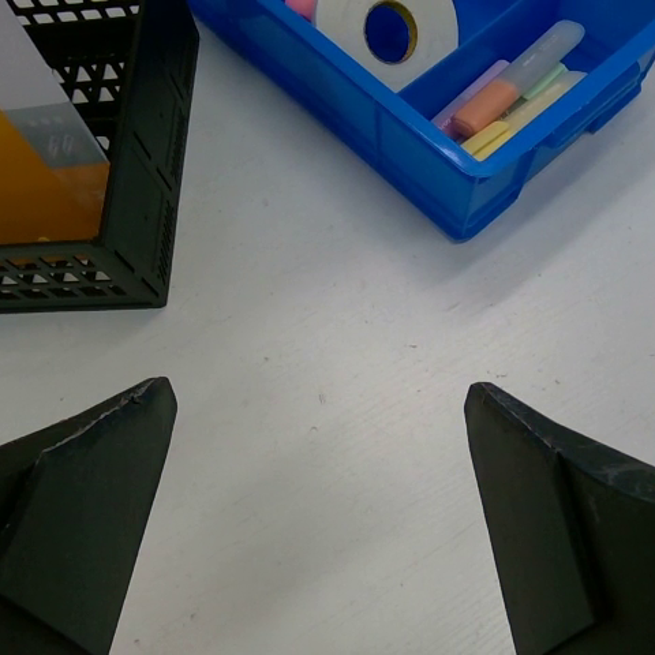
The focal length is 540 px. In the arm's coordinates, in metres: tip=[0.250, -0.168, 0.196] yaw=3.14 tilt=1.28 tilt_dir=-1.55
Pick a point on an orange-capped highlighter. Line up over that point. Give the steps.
Orange-capped highlighter: pixel (539, 60)
Going straight down, the gripper lands at: (350, 479)
Error right in the image ~ 0.134 m
Error up in the image ~ 0.269 m
Image right, in the arm's axes = (cos(yaw), sin(yaw)) = (cos(3.14), sin(3.14)) = (-1.000, 0.002)
Image up, in the arm's axes = (-sin(yaw), cos(yaw)) = (-0.002, -1.000)
Move = error right * image right + error up * image up = 0.134 * (-1.000, 0.002) + 0.269 * (-0.002, -1.000) = (-0.135, -0.269) m
New position = tip + move = (0.250, -0.168) + (-0.135, -0.269) = (0.115, -0.437) m
Distance to move = sqrt((-0.135)**2 + (-0.269)**2) = 0.301 m
Lined up already (within 0.02 m)? 0.301 >= 0.02, so no
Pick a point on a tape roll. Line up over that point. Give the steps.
Tape roll: pixel (430, 21)
Going straight down, the gripper lands at: (350, 479)
Error right in the image ~ 0.062 m
Error up in the image ~ 0.303 m
Image right, in the arm's axes = (cos(yaw), sin(yaw)) = (cos(3.14), sin(3.14)) = (-1.000, 0.002)
Image up, in the arm's axes = (-sin(yaw), cos(yaw)) = (-0.002, -1.000)
Move = error right * image right + error up * image up = 0.062 * (-1.000, 0.002) + 0.303 * (-0.002, -1.000) = (-0.063, -0.303) m
New position = tip + move = (0.250, -0.168) + (-0.063, -0.303) = (0.187, -0.471) m
Distance to move = sqrt((-0.063)**2 + (-0.303)**2) = 0.309 m
Lined up already (within 0.02 m)? 0.309 >= 0.02, so no
